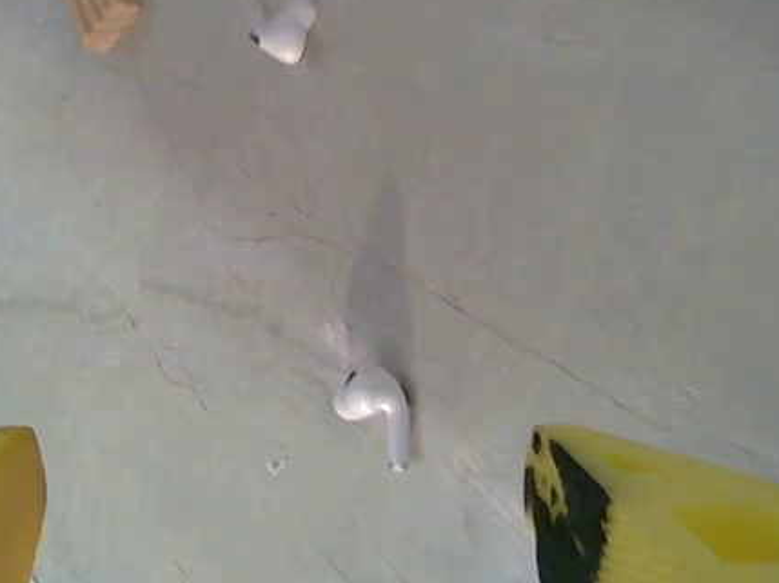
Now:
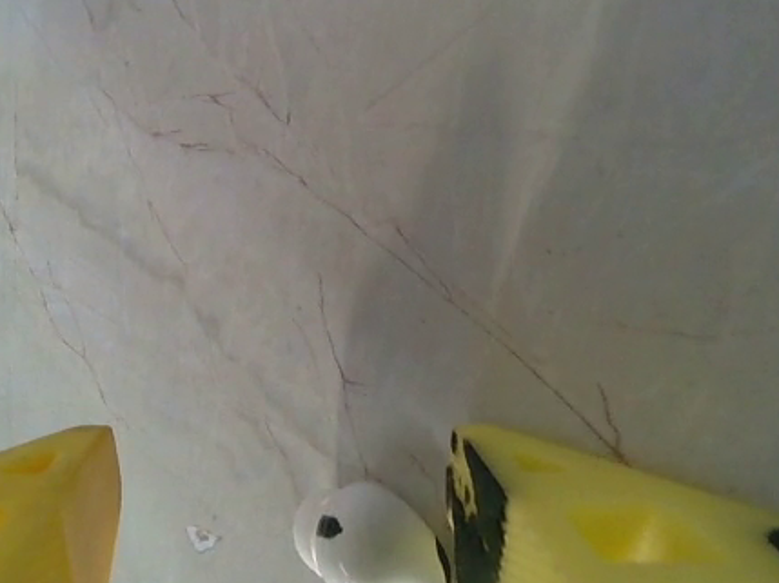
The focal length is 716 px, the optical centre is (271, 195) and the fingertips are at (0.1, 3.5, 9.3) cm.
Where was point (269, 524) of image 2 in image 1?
[316, 431]
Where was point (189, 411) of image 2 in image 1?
[264, 386]
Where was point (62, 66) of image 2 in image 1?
[176, 218]
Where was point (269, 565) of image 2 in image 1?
[318, 457]
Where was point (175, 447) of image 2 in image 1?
[255, 414]
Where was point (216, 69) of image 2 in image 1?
[271, 200]
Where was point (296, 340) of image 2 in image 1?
[324, 316]
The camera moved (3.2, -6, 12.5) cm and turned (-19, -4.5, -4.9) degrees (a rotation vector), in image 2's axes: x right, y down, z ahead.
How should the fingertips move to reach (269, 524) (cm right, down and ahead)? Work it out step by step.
Match in image 1: (316, 431)
Lens distortion: small
Without the rotation = (316, 431) rotated by (19, 4.5, 4.9) degrees = (360, 192)
Shift in y = 192 - 524 = -332 px
Pixels from centre = 192 - 195 = -3 px
Depth = (focal length × move down - pixels from centre × move ahead) / shift = (716 × (-6) - (-3) × 12.5) / (-332) = (-4296 - (-37.5)) / (-332) = -4258.5 / (-332) = 12.8 cm
Right of the camera = (x - centre x) × depth / focal length = (269 - 271) × 12.8 / 716 = 0.0 cm
Down from the camera = (y - centre y) × depth / focal length = (524 - 195) × 12.8 / 716 = 5.9 cm
Offset = (right, down, depth) - fingertips = (0.0, 5.9, 12.8) - (0.1, 3.5, 9.3) = (-0.1, 2.4, 3.5) cm
Between the fingers? no
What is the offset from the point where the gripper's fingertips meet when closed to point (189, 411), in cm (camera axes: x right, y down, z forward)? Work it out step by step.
Match in image 1: (264, 386)
Lens distortion: small
Without the rotation = (264, 386) rotated by (19, 4.5, 4.9) degrees = (314, 146)
Shift in y = 146 - 411 = -265 px
Pixels from centre = 146 - 195 = -49 px
Depth = (focal length × move down - pixels from centre × move ahead) / shift = (716 × (-6) - (-49) × 12.5) / (-265) = (-4296 - (-612.5)) / (-265) = -3683.5 / (-265) = 13.9 cm
Right of the camera = (x - centre x) × depth / focal length = (189 - 271) × 13.9 / 716 = -1.6 cm
Down from the camera = (y - centre y) × depth / focal length = (411 - 195) × 13.9 / 716 = 4.2 cm
Offset = (right, down, depth) - fingertips = (-1.6, 4.2, 13.9) - (0.1, 3.5, 9.3) = (-1.7, 0.7, 4.6) cm
Between the fingers? no
